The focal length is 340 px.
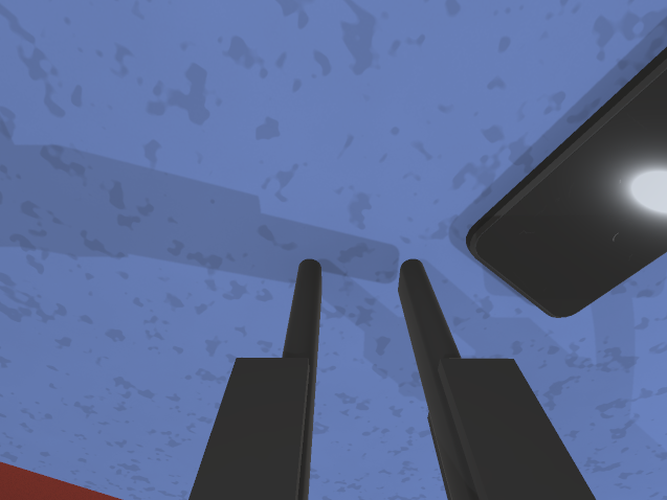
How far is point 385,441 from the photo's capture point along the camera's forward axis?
0.724ft

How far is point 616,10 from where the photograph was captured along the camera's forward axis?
0.105 m

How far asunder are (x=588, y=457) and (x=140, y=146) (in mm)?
318

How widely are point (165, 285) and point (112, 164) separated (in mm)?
58

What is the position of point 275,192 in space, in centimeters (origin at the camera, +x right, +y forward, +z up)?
(-2.3, 13.7, 2.3)

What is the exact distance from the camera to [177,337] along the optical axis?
0.178 metres

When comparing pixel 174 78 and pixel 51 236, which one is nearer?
pixel 174 78

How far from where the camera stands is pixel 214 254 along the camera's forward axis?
152 mm

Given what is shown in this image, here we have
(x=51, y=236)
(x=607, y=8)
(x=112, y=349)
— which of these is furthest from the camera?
(x=112, y=349)

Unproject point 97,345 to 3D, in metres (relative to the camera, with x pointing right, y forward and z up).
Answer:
(-0.127, 0.182, -0.052)

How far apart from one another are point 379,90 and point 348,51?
16 mm

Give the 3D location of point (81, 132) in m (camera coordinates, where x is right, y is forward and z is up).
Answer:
(-0.095, 0.126, 0.044)

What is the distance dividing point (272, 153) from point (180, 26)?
0.159 ft

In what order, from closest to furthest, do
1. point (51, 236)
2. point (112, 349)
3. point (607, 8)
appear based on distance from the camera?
point (607, 8) → point (51, 236) → point (112, 349)

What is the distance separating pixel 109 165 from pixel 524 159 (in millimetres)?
161

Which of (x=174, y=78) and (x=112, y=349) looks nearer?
(x=174, y=78)

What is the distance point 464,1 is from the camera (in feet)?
0.344

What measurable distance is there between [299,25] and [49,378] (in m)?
0.230

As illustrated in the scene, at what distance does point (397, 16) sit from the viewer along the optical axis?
107 mm

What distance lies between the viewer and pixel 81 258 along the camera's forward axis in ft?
0.506

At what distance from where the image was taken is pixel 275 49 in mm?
112

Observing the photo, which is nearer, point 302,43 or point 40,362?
point 302,43

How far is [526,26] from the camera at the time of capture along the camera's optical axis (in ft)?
0.353
